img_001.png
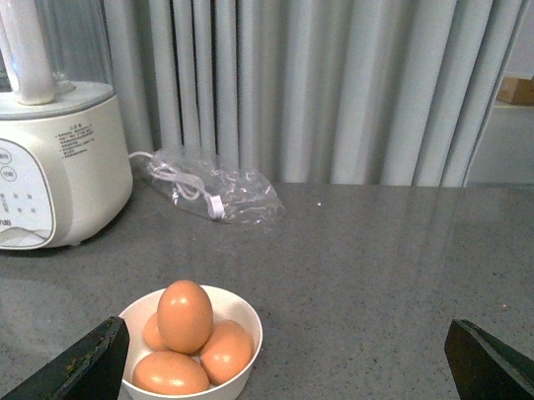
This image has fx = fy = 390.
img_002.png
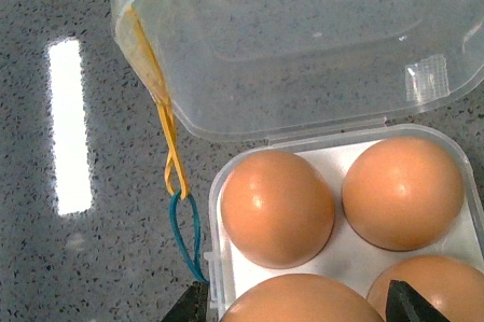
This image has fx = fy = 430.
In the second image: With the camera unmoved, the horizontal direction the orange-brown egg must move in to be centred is left.
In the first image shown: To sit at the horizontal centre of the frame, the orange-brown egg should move right.
